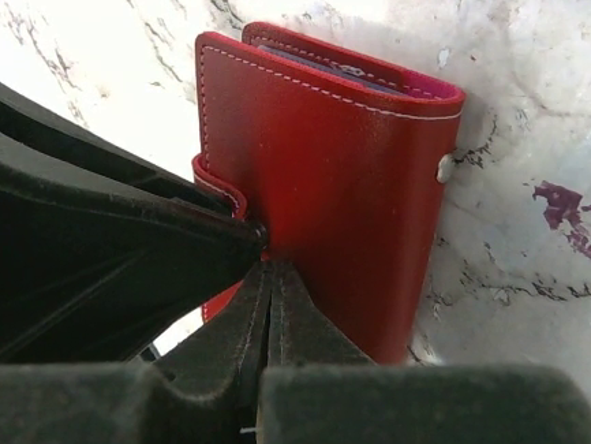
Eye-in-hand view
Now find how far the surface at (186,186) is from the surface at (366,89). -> About 5.6 cm
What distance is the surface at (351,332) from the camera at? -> About 13.9 cm
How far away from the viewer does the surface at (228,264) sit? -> About 13.8 cm
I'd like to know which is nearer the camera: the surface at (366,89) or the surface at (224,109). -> The surface at (366,89)
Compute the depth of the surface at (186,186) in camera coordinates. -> About 14.0 cm
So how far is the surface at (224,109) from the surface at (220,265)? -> About 4.2 cm
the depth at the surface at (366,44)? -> About 12.9 cm
